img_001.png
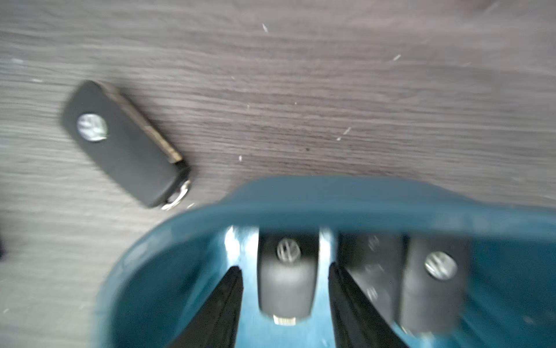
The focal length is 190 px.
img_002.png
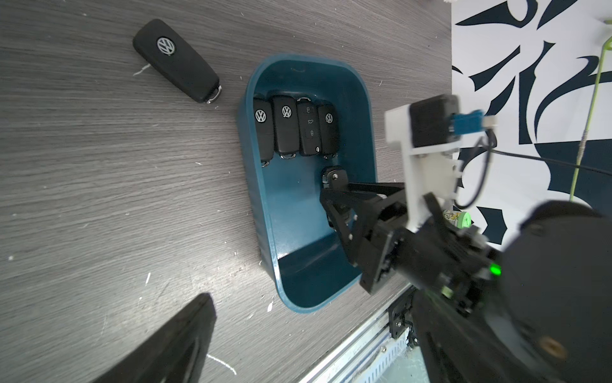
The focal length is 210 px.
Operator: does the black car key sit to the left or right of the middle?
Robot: left
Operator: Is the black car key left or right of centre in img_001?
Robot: left
